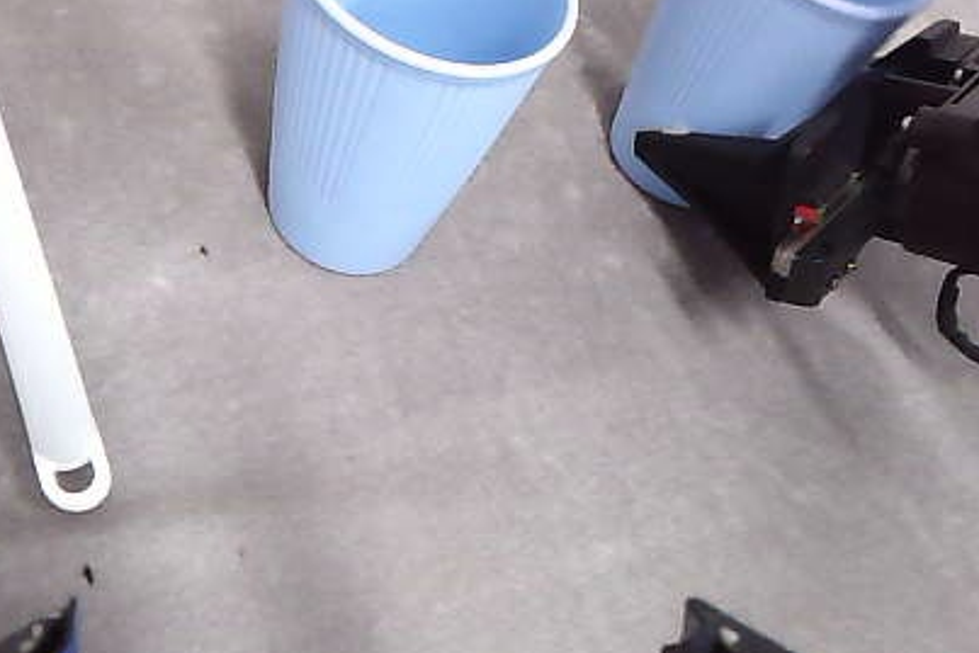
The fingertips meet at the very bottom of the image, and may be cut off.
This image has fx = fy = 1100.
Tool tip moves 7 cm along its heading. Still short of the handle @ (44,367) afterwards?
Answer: yes
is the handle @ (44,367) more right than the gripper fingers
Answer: no
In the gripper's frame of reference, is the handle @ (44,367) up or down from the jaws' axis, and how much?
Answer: down 2.4 cm
